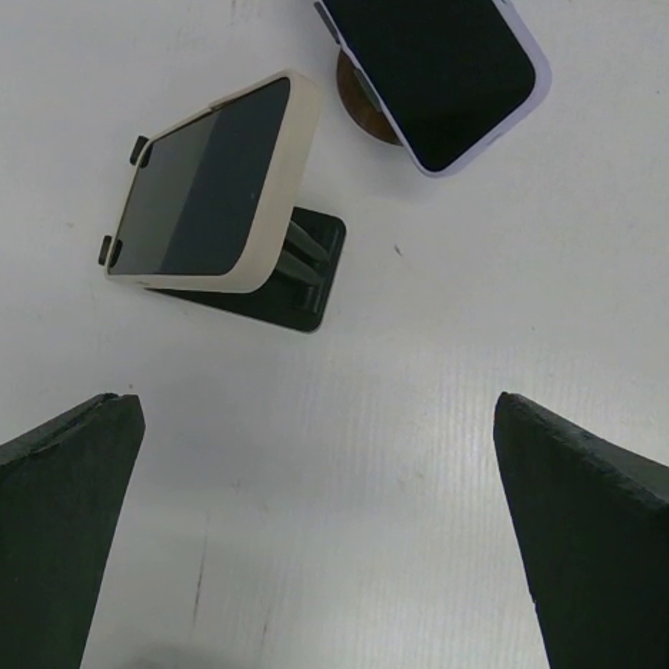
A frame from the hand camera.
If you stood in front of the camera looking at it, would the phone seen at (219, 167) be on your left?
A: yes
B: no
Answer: B
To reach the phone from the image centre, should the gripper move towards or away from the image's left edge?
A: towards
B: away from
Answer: A
